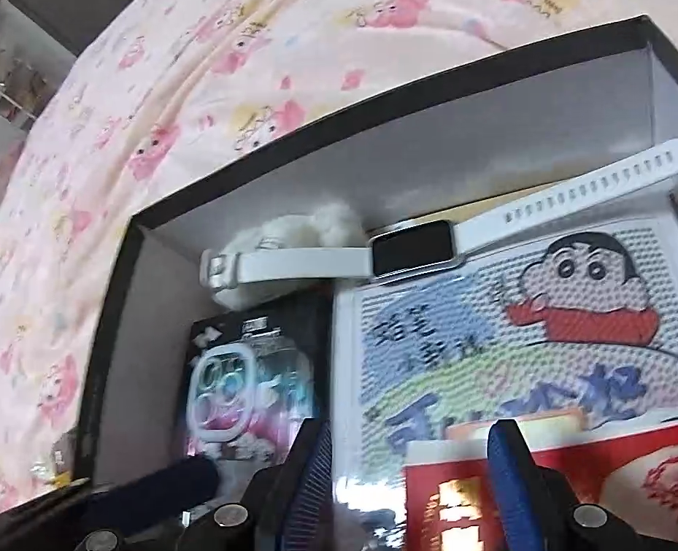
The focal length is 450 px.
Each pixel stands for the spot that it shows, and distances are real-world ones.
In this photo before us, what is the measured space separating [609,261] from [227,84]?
0.44 meters

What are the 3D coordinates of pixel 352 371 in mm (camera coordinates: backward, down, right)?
(-205, 44, 6)

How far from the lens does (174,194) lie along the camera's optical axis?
0.792 ft

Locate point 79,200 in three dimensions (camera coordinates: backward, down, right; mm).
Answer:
(-583, -116, -387)

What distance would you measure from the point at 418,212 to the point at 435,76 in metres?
0.08

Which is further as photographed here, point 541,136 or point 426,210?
point 426,210

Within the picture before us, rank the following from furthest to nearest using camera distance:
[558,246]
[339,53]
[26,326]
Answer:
[26,326] → [339,53] → [558,246]

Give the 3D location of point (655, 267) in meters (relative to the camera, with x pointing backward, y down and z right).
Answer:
(-0.147, -0.006, 0.124)

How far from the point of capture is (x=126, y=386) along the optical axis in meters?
0.23

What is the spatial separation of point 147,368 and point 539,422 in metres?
0.21

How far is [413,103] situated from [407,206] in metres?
0.06

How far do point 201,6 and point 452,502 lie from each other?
798 mm

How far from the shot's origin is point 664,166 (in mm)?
140

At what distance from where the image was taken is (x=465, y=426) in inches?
6.30

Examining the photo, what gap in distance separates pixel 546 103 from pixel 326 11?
353 mm

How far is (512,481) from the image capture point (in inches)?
3.39

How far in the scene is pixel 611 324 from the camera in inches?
5.79

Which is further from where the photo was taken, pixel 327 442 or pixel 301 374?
pixel 301 374

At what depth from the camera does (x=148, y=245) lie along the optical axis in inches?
10.49

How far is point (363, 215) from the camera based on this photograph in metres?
0.24

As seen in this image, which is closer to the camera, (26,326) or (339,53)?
(339,53)

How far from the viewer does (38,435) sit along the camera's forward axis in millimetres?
411

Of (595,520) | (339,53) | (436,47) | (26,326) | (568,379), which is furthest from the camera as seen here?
(26,326)
